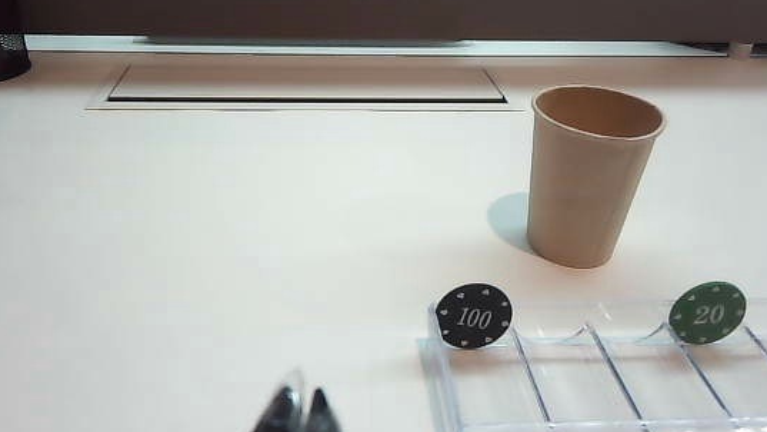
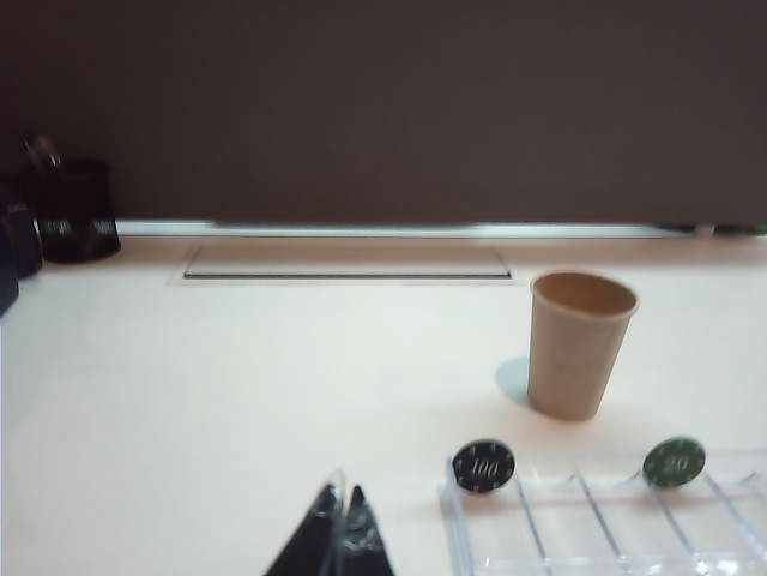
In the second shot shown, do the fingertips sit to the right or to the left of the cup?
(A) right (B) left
B

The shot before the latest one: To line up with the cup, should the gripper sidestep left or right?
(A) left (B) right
B

